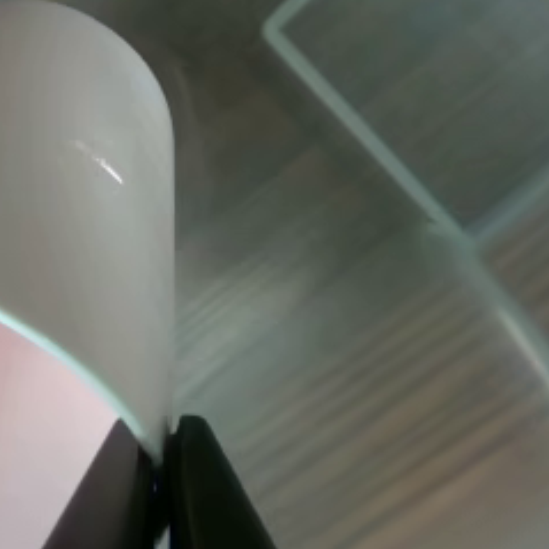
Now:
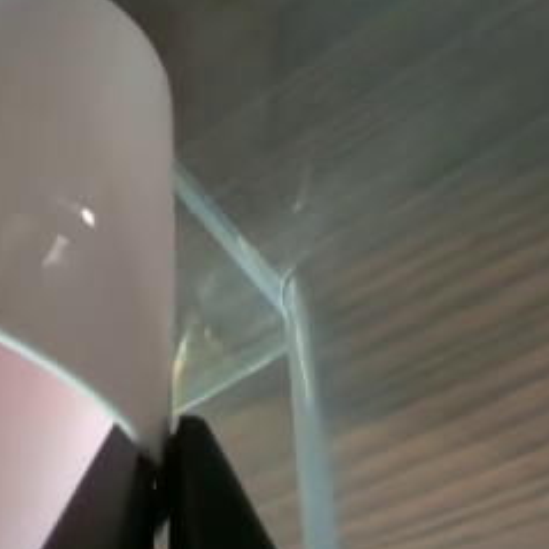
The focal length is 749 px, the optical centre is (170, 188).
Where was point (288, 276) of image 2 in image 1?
hidden
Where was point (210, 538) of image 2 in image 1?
on the gripper
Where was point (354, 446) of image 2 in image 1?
out of view
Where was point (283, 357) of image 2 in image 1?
hidden
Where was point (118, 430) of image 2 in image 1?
on the gripper
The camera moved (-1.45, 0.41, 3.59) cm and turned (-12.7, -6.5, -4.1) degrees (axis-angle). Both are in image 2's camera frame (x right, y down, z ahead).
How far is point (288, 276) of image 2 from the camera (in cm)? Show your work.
Match in image 1: hidden, so can't triangulate
Depth ≈ 18.0 cm
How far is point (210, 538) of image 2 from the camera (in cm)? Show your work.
Match in image 1: it moves with the camera, so can't triangulate
Depth ≈ 6.3 cm
